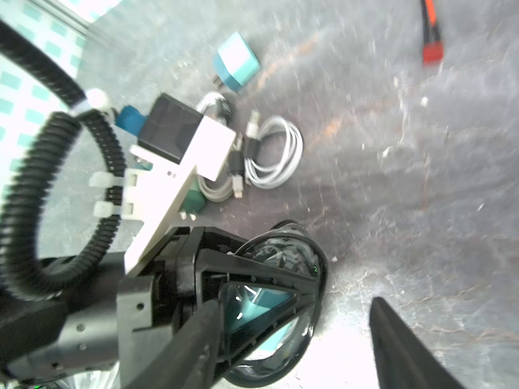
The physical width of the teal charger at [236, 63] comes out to 4.8 cm.
